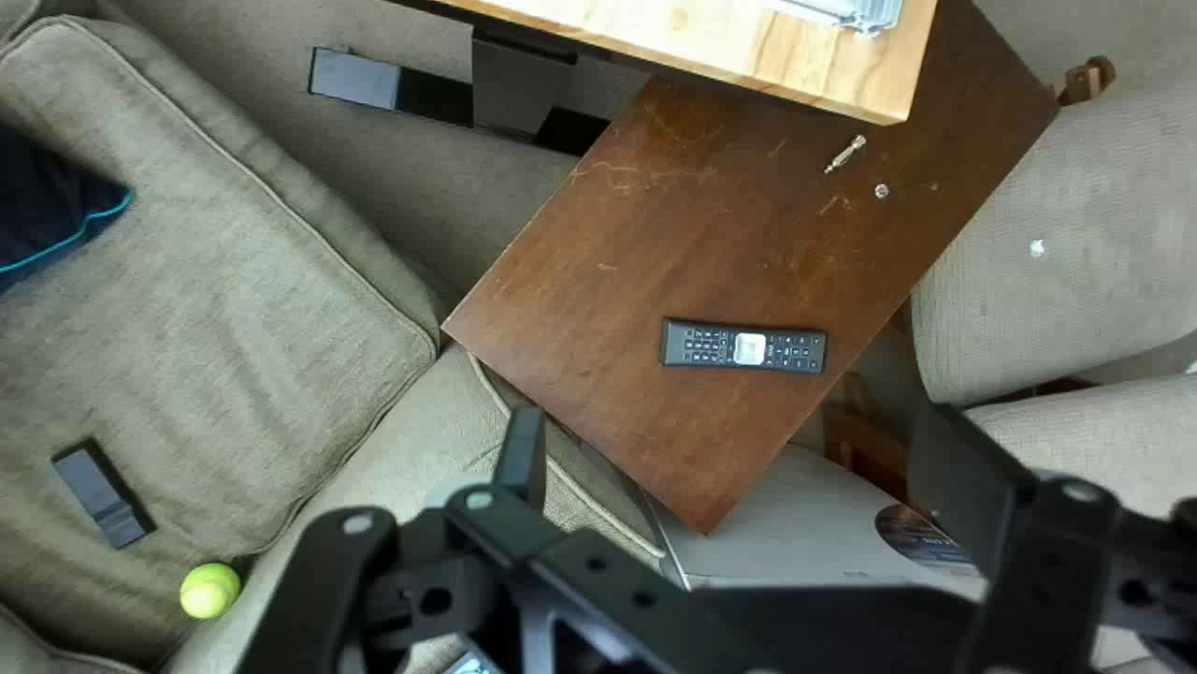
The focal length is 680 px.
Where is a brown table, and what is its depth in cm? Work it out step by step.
Pixel: (673, 253)
Edges: (631, 101), (889, 317)
Apparent span = sqrt((889 - 631)^2 + (317 - 101)^2) = 336 px
True span ≈ 40.0 cm
Distance = focal length * true span / apparent span = 680 * 40.0 / 336 = 81.0 cm
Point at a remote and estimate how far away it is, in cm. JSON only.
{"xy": [743, 347], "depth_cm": 78.4}
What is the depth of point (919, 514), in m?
1.131
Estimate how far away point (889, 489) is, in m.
1.225
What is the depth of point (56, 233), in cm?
68.9
